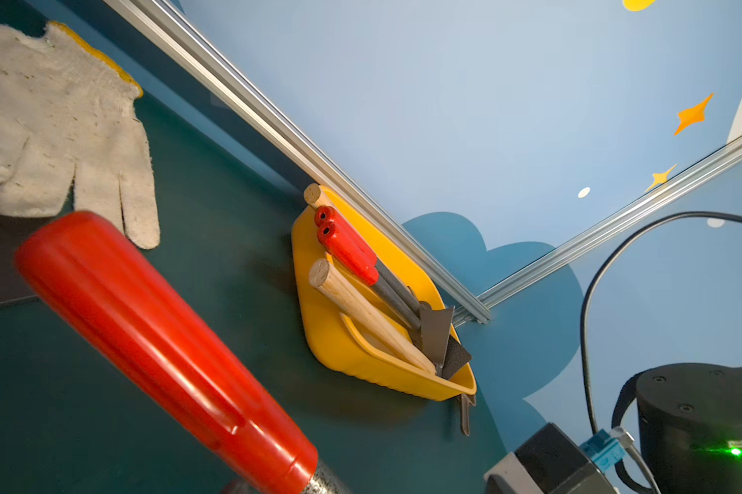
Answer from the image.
The lateral correction needed for the white work glove seen at <61, 131> is to the left.
The gripper's remaining advance to be level with the white work glove seen at <61, 131> is 21 centimeters.
